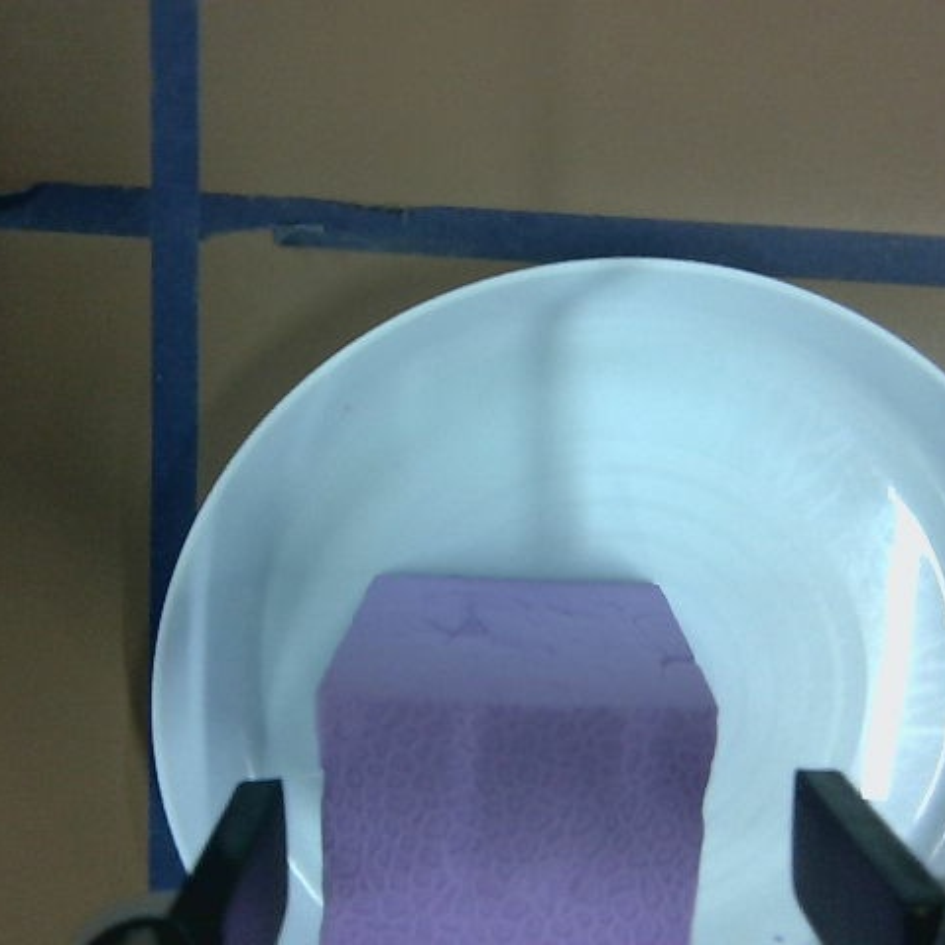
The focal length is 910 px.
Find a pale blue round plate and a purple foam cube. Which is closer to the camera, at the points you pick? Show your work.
Pale blue round plate: at (818, 532), depth: about 19.3 cm
Purple foam cube: at (512, 758), depth: about 14.5 cm
Depths: 14.5 < 19.3
Closer to the camera: purple foam cube
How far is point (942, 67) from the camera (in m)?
0.181
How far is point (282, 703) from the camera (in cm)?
20.0
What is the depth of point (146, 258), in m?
0.189
